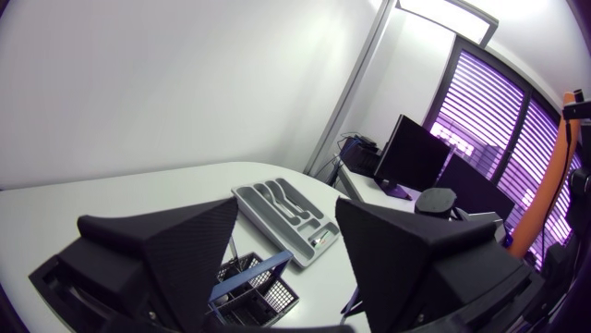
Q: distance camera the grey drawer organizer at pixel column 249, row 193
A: About 75.2 cm.
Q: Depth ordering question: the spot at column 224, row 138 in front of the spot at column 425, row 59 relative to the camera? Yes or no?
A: Yes.
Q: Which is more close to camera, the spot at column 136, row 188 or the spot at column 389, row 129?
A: The spot at column 136, row 188.
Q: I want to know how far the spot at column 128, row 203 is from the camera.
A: About 48.2 cm.
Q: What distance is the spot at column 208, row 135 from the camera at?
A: About 81.4 cm.
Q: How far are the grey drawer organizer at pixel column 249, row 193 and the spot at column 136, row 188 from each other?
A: About 41.2 cm.
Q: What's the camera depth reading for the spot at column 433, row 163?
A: About 136.8 cm.
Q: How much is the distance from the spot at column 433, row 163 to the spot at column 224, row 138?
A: About 152.2 cm.
